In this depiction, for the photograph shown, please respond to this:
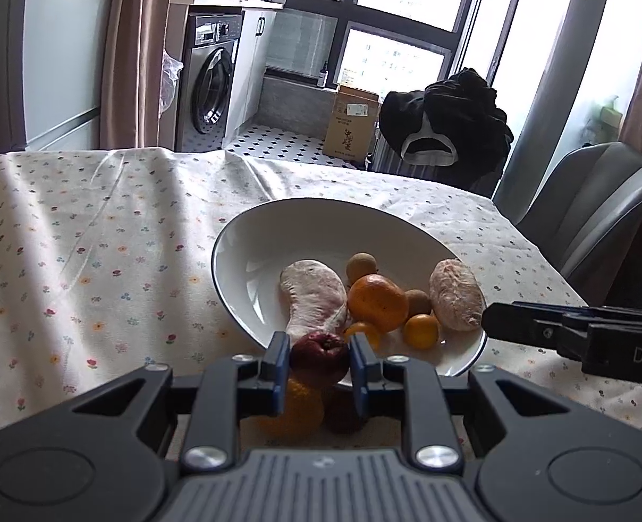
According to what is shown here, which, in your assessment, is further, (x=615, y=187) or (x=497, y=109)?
(x=497, y=109)

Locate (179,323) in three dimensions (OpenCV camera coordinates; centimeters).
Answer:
(-9.4, 4.2, 25.0)

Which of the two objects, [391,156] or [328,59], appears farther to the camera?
[328,59]

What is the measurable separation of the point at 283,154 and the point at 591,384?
7.566ft

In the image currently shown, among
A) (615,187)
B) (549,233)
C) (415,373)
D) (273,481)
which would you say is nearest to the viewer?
(273,481)

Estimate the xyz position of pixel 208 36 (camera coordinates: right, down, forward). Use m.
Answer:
(-0.493, -0.973, 1.469)

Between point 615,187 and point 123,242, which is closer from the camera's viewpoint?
point 123,242

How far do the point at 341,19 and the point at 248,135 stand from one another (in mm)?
1065

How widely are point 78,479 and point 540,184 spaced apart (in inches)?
57.24

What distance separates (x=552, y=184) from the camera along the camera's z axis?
3.746 feet

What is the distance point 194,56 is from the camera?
1.421 m

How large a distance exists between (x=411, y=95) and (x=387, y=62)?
1.581 metres

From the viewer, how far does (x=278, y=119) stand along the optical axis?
9.113 ft

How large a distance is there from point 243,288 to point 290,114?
8.851ft

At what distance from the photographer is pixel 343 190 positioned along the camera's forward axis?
47.8 centimetres

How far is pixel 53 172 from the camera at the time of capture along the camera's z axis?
368 mm

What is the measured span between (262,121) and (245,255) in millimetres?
2736

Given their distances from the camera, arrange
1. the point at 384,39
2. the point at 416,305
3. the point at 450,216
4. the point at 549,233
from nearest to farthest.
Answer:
the point at 416,305 → the point at 450,216 → the point at 549,233 → the point at 384,39

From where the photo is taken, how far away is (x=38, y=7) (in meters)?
0.565

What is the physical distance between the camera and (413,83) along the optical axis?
8.568 ft

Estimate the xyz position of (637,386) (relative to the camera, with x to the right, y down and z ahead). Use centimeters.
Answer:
(32.6, 13.4, 29.4)

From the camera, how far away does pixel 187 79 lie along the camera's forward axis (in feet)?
4.787

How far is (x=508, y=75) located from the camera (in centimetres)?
155.6
